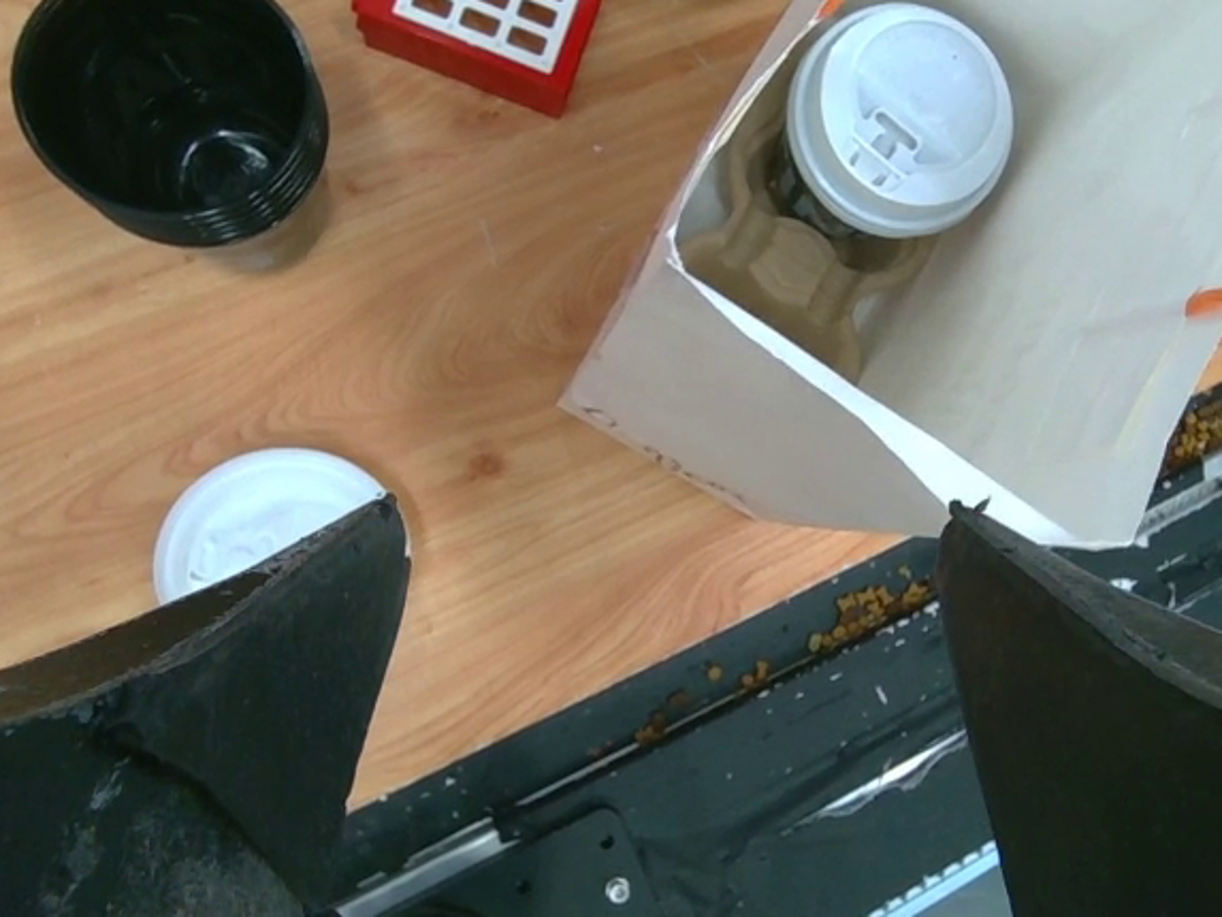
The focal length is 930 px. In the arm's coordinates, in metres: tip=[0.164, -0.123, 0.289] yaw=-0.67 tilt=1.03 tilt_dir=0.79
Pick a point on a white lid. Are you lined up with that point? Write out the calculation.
White lid: pixel (898, 94)
Spot straight below the gripper: (556, 530)
Offset right in the image ≈ 0.116 m
Offset up in the image ≈ 0.166 m
Image right, in the arm's axes = (cos(yaw), sin(yaw)) = (cos(-0.67), sin(-0.67)) = (0.784, -0.621)
Image up, in the arm's axes = (-sin(yaw), cos(yaw)) = (0.621, 0.784)
Move = offset right * image right + offset up * image up = 0.116 * (0.784, -0.621) + 0.166 * (0.621, 0.784) = (0.194, 0.058) m
New position = tip + move = (0.164, -0.123) + (0.194, 0.058) = (0.358, -0.065) m
Distance to move = sqrt(0.194^2 + 0.058^2) = 0.202 m
Lined up (within 0.02 m)? 0.202 >= 0.02, so no
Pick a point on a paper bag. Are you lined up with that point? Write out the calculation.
Paper bag: pixel (1156, 1)
Spot straight below the gripper: (556, 530)
Offset right in the image ≈ 0.182 m
Offset up in the image ≈ 0.179 m
Image right, in the arm's axes = (cos(yaw), sin(yaw)) = (cos(-0.67), sin(-0.67)) = (0.784, -0.621)
Image up, in the arm's axes = (-sin(yaw), cos(yaw)) = (0.621, 0.784)
Move = offset right * image right + offset up * image up = 0.182 * (0.784, -0.621) + 0.179 * (0.621, 0.784) = (0.254, 0.027) m
New position = tip + move = (0.164, -0.123) + (0.254, 0.027) = (0.418, -0.096) m
Distance to move = sqrt(0.254^2 + 0.027^2) = 0.255 m
Lined up (within 0.02 m)? 0.255 >= 0.02, so no
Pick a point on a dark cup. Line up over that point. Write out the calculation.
Dark cup: pixel (163, 84)
Spot straight below the gripper: (556, 530)
Offset right in the image ≈ -0.158 m
Offset up in the image ≈ 0.163 m
Image right, in the arm's axes = (cos(yaw), sin(yaw)) = (cos(-0.67), sin(-0.67)) = (0.784, -0.621)
Image up, in the arm's axes = (-sin(yaw), cos(yaw)) = (0.621, 0.784)
Move = offset right * image right + offset up * image up = -0.158 * (0.784, -0.621) + 0.163 * (0.621, 0.784) = (-0.023, 0.226) m
New position = tip + move = (0.164, -0.123) + (-0.023, 0.226) = (0.141, 0.103) m
Distance to move = sqrt((-0.023)^2 + 0.226^2) = 0.227 m
Lined up to begin with (within 0.02 m)? 0.227 >= 0.02, so no
